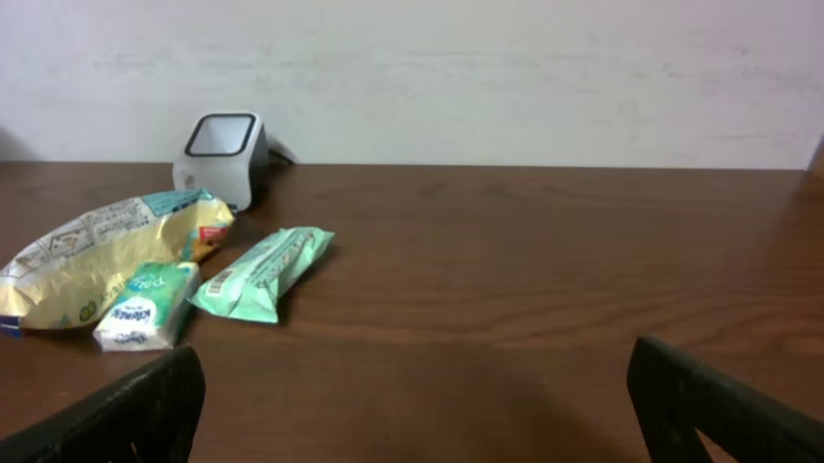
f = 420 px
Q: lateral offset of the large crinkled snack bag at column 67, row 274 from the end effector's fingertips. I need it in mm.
About 255 mm left, I think.
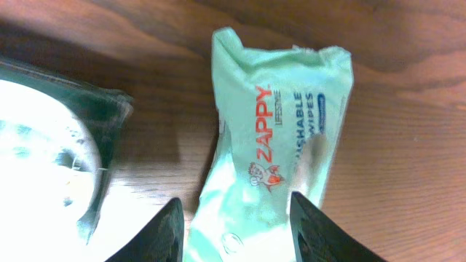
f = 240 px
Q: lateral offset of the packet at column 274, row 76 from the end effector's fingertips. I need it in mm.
About 19 mm right, I think.
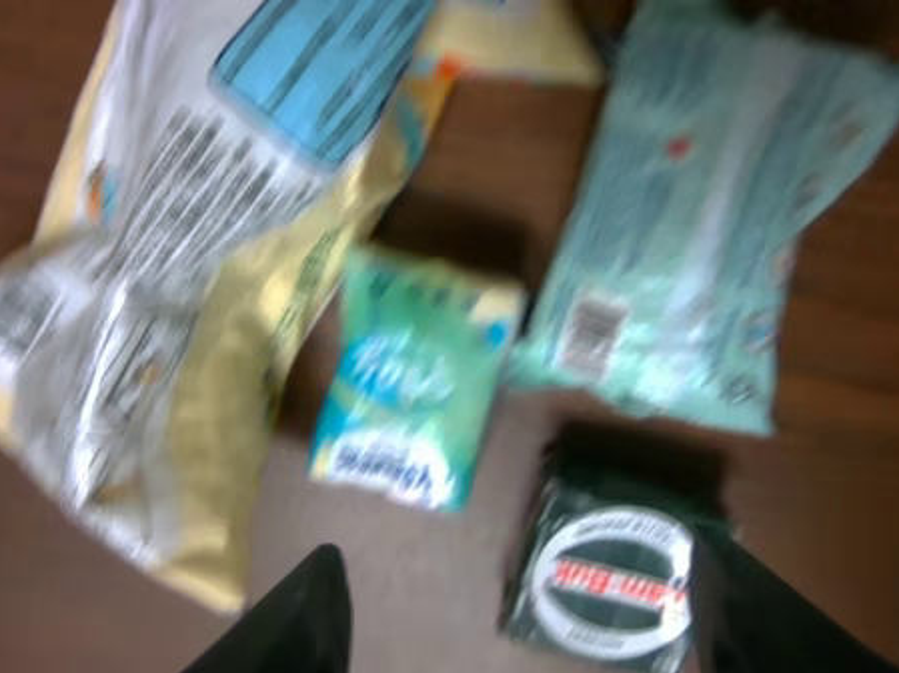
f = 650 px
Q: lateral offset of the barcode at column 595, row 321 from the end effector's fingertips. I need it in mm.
About 26 mm right, I think.
